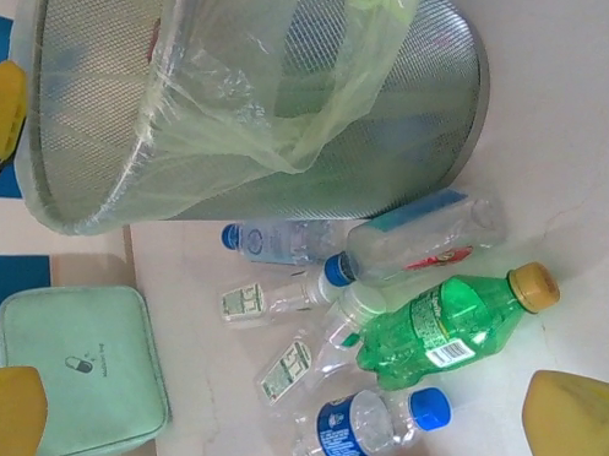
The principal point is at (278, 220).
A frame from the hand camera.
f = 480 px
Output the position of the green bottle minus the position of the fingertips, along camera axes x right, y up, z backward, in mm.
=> (123, -35, -231)
